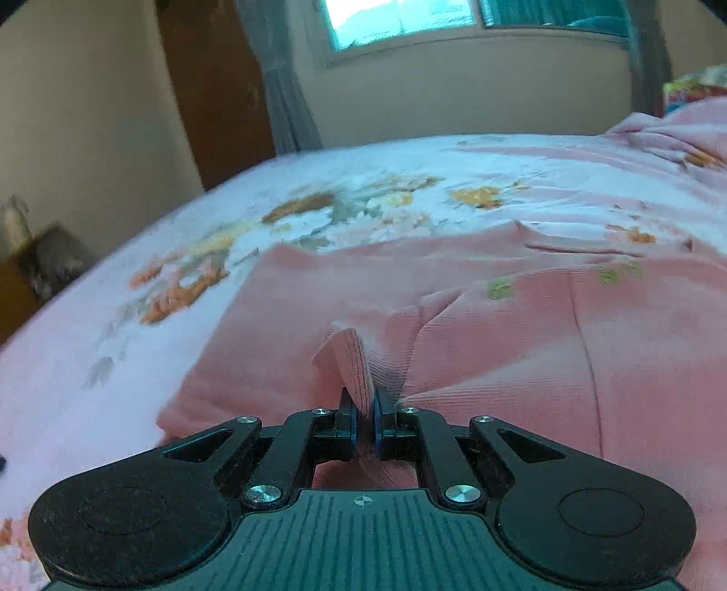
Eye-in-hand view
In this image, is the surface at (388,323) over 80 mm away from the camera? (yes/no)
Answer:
Yes.
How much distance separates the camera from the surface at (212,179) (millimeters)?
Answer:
About 2074 mm.
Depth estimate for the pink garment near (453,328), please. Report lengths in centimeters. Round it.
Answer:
About 16 cm.
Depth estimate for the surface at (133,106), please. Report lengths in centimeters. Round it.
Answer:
About 154 cm.
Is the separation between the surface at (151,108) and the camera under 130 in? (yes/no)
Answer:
Yes.
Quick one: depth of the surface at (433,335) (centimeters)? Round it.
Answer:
About 16 cm.
